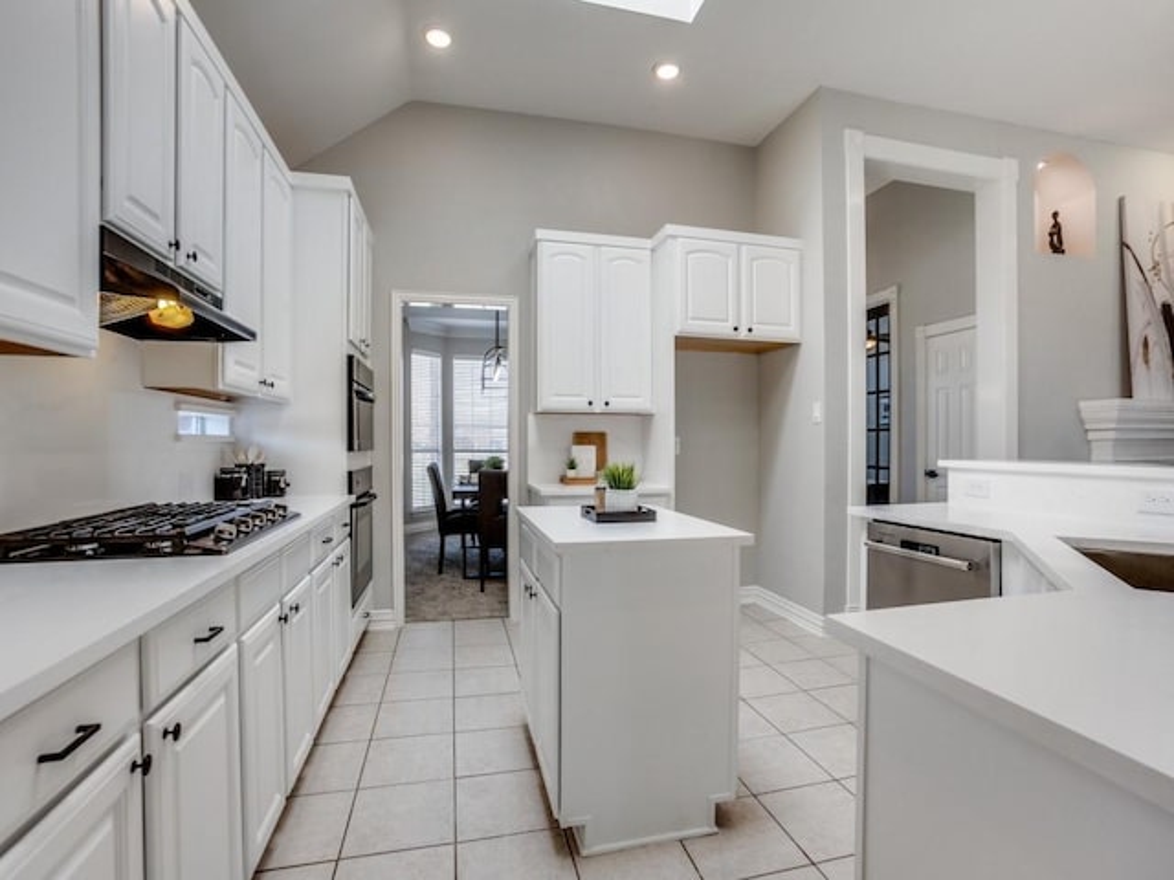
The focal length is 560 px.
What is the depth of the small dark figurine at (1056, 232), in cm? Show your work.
Opposite edges: (1052, 211), (1058, 255)
Actual size ≈ 31.9 cm
Size in the image = sqrt((1058 - 1052)^2 + (255 - 211)^2) = 44 px
Depth = focal length * actual size / size in the image = 560 * 31.9 / 44 = 406.0 cm
